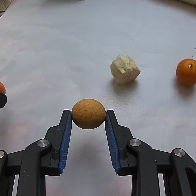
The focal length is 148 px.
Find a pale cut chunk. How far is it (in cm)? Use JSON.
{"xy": [124, 69], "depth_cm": 15.3}
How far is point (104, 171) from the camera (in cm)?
12.6
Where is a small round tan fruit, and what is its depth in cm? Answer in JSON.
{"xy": [88, 116], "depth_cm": 11.0}
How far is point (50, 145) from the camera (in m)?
0.08
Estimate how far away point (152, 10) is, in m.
0.24
